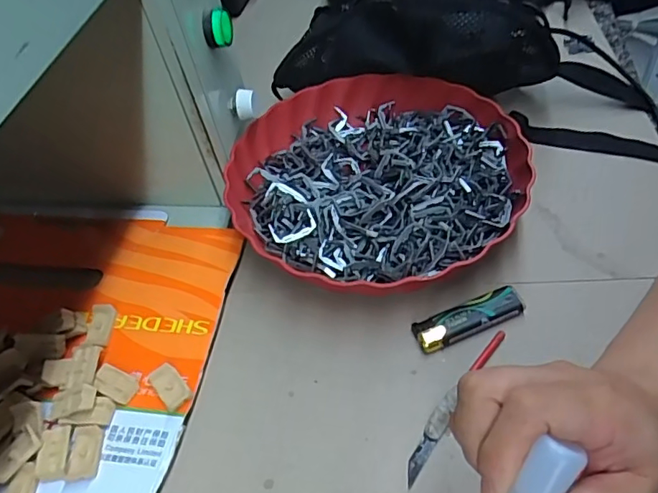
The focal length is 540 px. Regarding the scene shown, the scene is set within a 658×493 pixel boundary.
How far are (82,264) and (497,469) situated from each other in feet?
1.184

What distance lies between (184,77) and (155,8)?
4.9 cm

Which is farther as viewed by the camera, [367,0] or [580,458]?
[367,0]

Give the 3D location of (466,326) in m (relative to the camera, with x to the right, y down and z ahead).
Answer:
(0.097, 0.056, 0.372)

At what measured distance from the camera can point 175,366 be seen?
37.2 cm

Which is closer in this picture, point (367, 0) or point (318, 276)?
point (318, 276)

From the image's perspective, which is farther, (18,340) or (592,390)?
(18,340)

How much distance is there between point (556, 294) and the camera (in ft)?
1.291

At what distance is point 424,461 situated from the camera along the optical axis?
0.325 m

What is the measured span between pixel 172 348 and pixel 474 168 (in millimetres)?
273

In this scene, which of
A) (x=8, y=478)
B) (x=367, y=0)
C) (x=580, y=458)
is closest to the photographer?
(x=580, y=458)

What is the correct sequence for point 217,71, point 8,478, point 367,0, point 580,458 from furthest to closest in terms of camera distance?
point 367,0 > point 217,71 > point 8,478 > point 580,458

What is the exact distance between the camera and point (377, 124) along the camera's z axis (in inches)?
19.83

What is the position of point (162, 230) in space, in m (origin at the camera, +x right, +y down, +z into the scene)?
(-0.136, -0.013, 0.452)

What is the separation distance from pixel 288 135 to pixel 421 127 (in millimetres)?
125

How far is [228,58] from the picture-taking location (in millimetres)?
442

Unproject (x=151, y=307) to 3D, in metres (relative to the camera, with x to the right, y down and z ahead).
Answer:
(-0.130, 0.044, 0.404)

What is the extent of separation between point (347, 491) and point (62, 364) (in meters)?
0.207

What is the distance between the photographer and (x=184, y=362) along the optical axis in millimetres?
374

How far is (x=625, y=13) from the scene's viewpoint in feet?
3.571

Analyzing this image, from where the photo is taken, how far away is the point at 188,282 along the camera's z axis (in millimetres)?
413

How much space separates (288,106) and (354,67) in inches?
2.82

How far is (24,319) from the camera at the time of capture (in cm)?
40.7
